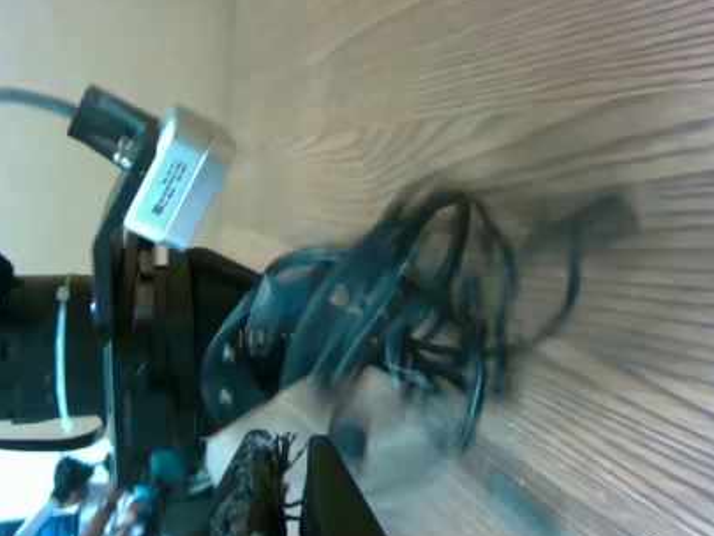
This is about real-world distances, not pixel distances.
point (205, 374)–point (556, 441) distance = 188 mm
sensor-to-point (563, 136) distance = 301 mm
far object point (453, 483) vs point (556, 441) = point (453, 483)
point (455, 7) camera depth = 382 mm
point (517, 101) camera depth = 331 mm
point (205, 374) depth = 208 mm
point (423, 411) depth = 402 mm
